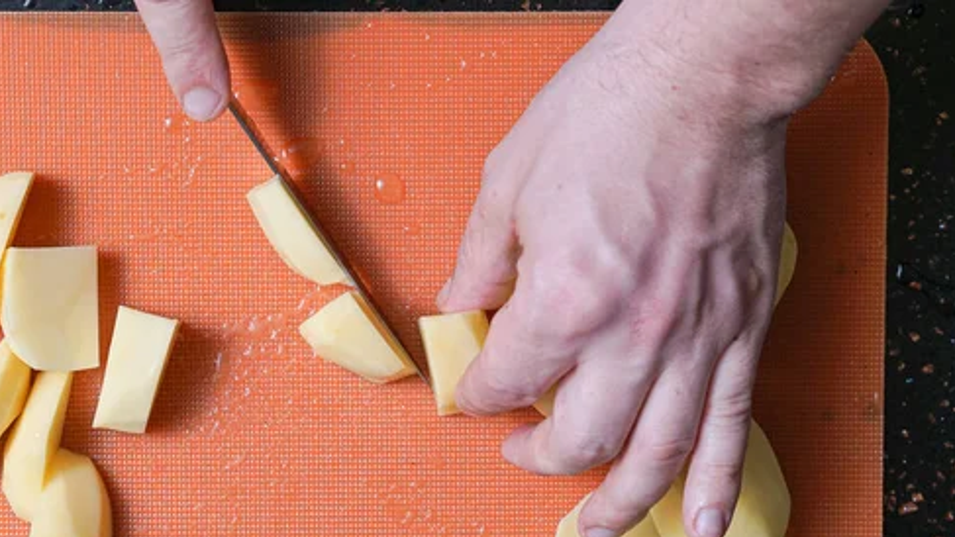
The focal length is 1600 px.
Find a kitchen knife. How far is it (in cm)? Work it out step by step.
Location: (316, 226)
Endpoints: (230, 102), (424, 379)
Size in the image = sqrt((424 - 230)**2 + (379 - 102)**2) = 338 px
Physical size ~ 11.6 cm
Depth = focal length * physical size / size in the image = 1600 * 11.6 / 338 = 54.9 cm
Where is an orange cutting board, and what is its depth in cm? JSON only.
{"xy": [275, 438], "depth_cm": 56.7}
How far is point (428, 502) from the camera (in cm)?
56.9
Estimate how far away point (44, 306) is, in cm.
55.1
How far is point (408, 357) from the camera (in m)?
0.56
